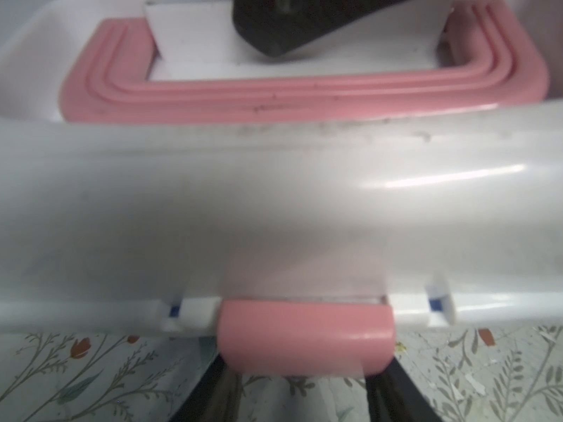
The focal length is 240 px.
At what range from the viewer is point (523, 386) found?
0.11m

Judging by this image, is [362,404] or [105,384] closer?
[362,404]

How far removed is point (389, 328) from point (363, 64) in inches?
2.89

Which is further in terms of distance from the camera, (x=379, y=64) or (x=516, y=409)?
(x=516, y=409)

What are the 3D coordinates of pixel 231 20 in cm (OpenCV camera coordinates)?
(-1.5, -5.4, 7.4)

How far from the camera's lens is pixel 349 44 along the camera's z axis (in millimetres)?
70

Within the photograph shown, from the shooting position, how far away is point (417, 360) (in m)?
0.13

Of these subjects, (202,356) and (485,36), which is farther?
(202,356)

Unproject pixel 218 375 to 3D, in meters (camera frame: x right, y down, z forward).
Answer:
(-0.017, 0.043, 0.069)

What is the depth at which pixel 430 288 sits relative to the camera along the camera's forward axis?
6.2 cm

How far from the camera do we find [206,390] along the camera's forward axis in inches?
2.56

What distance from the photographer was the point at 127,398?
0.451 ft

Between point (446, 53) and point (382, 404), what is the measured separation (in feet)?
0.32

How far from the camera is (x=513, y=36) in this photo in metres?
0.06

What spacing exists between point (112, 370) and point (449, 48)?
213 mm

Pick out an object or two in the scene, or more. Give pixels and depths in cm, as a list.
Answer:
- pink latch [304,334]: 6.4 cm

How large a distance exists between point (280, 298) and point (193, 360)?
4.10 inches

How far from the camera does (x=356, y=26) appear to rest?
0.222ft
